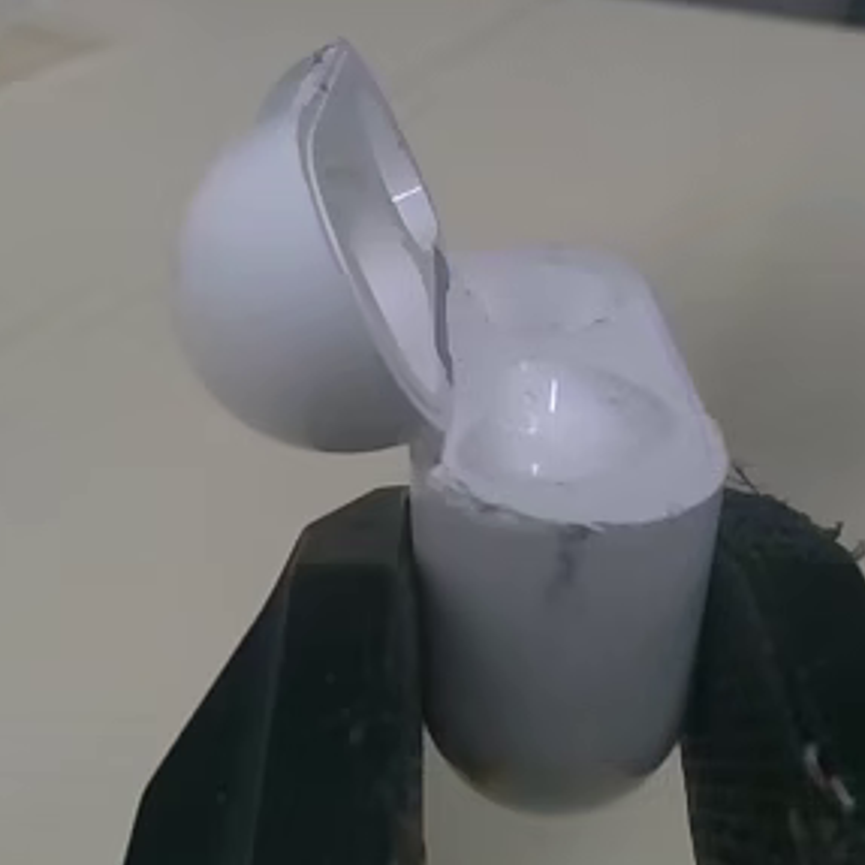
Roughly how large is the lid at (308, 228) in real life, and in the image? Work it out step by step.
Real size: about 2.7 cm
Edges: (300, 63), (319, 446)
Apparent size = sqrt((319 - 300)^2 + (446 - 63)^2) = 383 px
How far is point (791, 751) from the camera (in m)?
0.064
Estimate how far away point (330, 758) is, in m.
0.064
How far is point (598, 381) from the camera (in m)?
0.080
